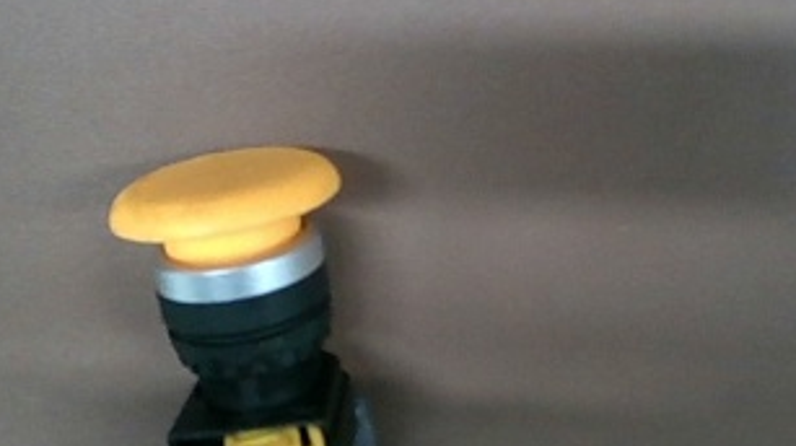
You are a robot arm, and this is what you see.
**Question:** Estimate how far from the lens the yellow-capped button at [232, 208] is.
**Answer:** Maybe 15.9 centimetres.

